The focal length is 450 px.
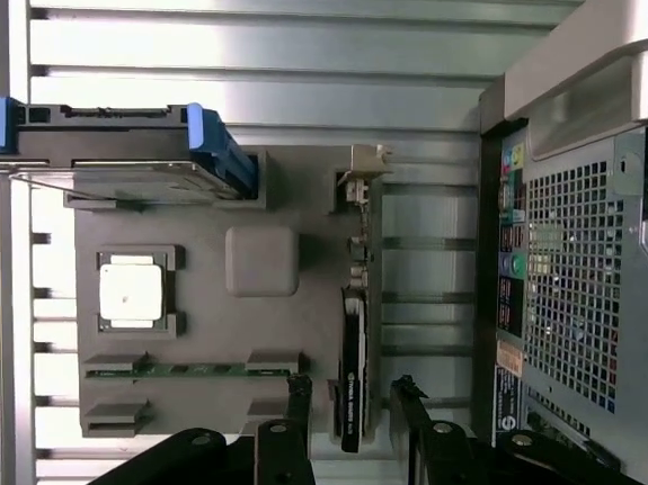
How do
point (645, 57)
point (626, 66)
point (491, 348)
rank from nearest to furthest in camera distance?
1. point (645, 57)
2. point (626, 66)
3. point (491, 348)

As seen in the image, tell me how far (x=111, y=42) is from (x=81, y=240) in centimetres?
14.5

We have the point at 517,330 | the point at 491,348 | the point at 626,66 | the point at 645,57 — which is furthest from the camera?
the point at 491,348

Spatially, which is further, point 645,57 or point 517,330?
point 517,330

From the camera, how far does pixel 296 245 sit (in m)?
0.179

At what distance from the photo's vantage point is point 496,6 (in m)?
0.324

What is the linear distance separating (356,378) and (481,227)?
14.2 centimetres

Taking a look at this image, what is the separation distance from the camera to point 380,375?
12.61 inches

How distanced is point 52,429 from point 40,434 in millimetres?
10

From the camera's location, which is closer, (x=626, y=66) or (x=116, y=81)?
(x=626, y=66)

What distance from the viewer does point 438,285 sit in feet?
1.070

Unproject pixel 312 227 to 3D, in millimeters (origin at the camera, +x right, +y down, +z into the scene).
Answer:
(-8, -10, 319)

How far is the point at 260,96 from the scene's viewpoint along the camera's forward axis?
32.4 centimetres

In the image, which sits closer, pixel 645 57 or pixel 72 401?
pixel 645 57

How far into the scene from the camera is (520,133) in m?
0.280

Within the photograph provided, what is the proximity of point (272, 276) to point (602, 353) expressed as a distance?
0.151 meters

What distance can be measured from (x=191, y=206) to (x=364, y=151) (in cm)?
16.3

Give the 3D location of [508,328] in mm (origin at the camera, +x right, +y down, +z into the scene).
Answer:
(123, 57, 290)

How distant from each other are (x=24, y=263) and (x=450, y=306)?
313 mm

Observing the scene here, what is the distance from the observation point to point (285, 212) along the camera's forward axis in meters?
0.318

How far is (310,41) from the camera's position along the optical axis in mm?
324

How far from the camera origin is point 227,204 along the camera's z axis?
280 millimetres

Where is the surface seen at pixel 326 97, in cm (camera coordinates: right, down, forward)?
(0.2, -10.5, 32.4)
